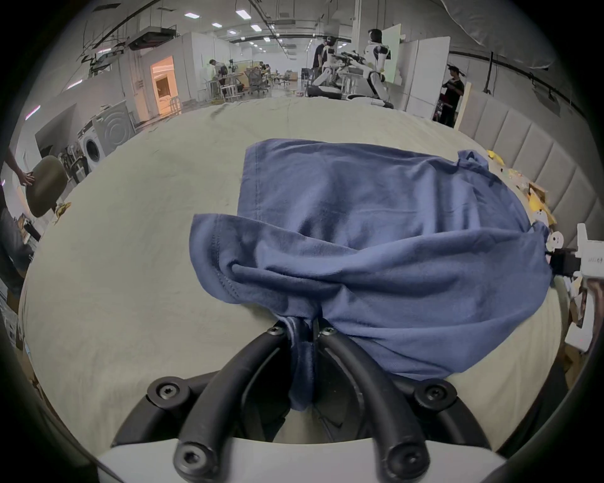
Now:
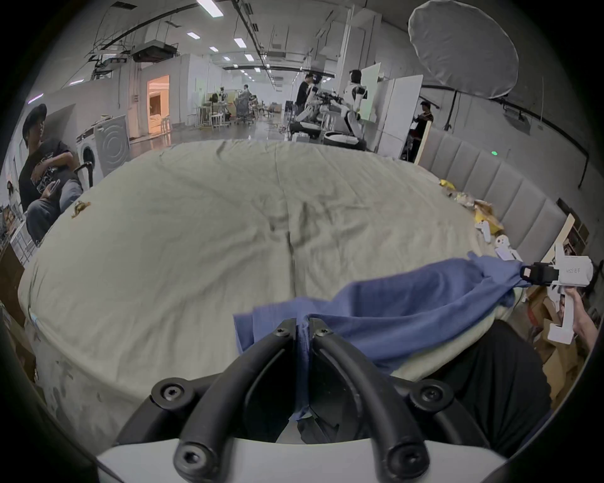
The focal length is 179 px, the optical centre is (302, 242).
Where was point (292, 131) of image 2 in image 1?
[310, 96]
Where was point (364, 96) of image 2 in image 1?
[388, 56]
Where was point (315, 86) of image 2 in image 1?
[331, 48]
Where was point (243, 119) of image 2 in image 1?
[257, 89]
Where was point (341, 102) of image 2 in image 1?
[362, 62]
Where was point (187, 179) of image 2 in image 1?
[163, 153]
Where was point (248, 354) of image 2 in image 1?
on the gripper
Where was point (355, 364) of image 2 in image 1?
on the gripper
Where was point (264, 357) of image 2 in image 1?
on the gripper
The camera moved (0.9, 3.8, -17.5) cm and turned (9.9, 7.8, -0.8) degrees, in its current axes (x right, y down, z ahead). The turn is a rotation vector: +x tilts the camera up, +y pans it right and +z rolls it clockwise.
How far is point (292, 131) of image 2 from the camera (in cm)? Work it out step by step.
Match in image 1: (310, 96)
Lens distortion: too large to triangulate
Depth by eye ≈ 343.6 cm
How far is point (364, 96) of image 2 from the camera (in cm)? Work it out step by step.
Match in image 1: (388, 56)
Lens distortion: too large to triangulate
Depth by eye ≈ 211.1 cm
